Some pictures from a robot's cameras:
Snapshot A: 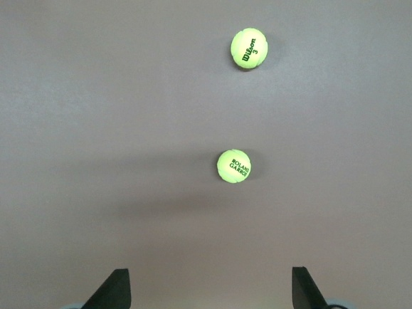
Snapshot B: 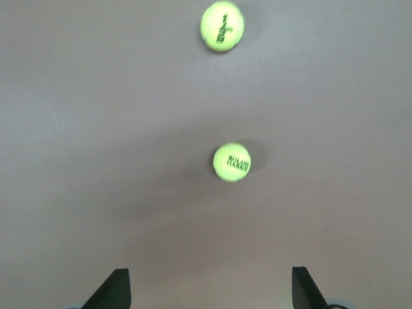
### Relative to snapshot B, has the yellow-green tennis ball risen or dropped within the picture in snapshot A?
risen

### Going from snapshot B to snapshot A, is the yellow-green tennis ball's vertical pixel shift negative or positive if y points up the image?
positive

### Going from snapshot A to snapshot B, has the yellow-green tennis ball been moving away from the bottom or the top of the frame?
the top

